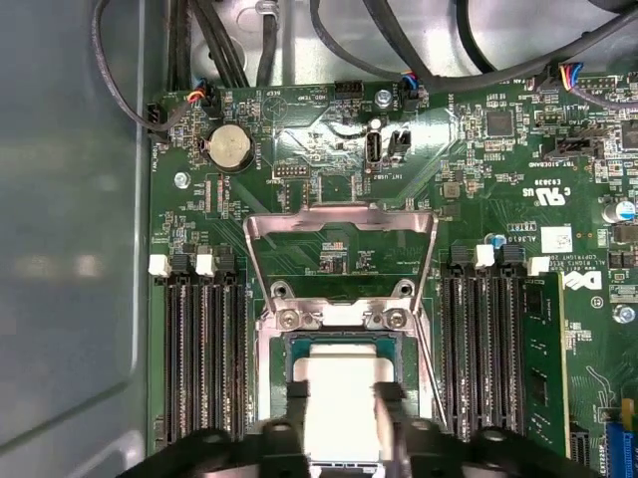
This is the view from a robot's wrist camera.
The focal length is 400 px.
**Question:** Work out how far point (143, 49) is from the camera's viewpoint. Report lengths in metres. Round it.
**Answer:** 0.18 m.

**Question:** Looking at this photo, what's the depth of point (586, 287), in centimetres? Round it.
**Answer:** 17 cm.

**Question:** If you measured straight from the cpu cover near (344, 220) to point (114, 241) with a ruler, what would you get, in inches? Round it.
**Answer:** 4 in.

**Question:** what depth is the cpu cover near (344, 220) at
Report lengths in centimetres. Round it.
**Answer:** 18 cm.

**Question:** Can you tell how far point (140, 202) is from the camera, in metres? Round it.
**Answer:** 0.18 m.

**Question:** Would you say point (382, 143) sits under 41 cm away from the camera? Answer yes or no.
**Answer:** Yes.

